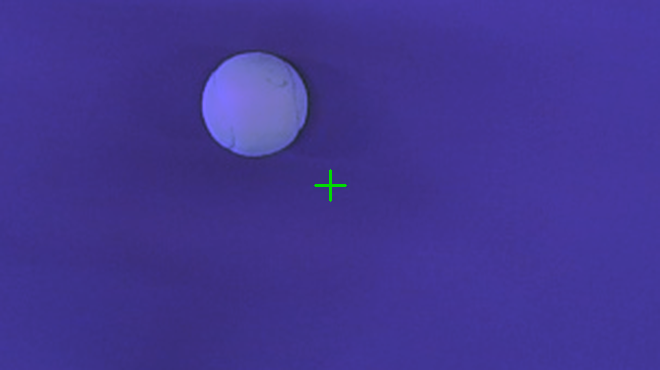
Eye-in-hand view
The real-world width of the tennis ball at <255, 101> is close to 7 centimetres.
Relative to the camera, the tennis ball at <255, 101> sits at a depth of 52 centimetres.
